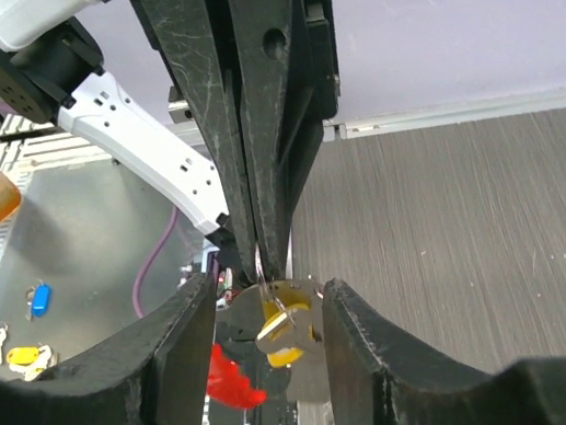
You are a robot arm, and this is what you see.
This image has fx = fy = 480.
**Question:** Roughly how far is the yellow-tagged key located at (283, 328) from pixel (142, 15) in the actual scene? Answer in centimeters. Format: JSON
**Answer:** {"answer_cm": 12.2}

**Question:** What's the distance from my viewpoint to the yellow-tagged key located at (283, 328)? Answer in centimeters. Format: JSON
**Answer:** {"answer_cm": 16.9}

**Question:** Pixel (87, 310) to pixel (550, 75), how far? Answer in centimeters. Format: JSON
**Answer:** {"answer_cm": 78.6}

